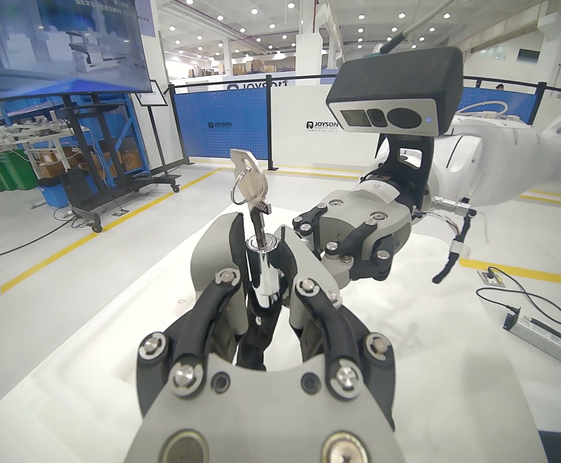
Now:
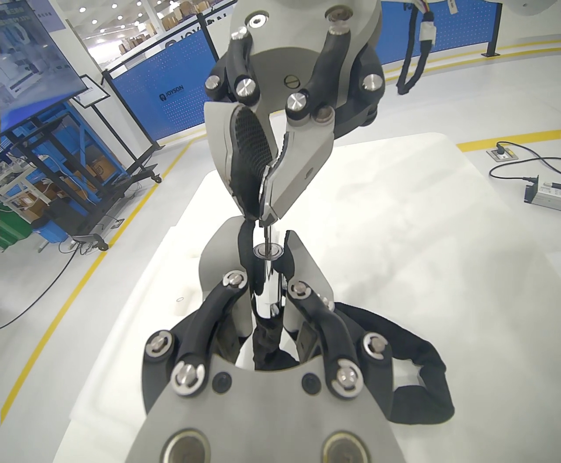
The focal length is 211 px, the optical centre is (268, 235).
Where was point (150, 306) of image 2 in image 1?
[150, 298]
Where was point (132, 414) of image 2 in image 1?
[100, 395]
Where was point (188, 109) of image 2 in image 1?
[228, 143]
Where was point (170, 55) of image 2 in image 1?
[230, 96]
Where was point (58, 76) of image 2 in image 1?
[132, 71]
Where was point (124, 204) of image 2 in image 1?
[135, 198]
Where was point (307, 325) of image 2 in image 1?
on the gripper
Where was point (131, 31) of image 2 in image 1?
[204, 63]
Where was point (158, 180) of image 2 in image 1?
[176, 190]
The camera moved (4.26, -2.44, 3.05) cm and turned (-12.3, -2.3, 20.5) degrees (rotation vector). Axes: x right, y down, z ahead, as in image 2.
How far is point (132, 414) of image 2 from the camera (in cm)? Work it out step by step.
Match in image 1: (100, 395)
Lens distortion: too large to triangulate
Depth: about 21.5 cm
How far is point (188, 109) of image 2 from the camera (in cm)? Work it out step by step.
Match in image 1: (228, 143)
Lens distortion: small
Corrected for the turn = (228, 143) rotated by (12.3, 2.3, -20.5) degrees = (191, 107)
Parallax in x = 191 - 188 = 3 px, too small to triangulate
Depth: about 276.2 cm
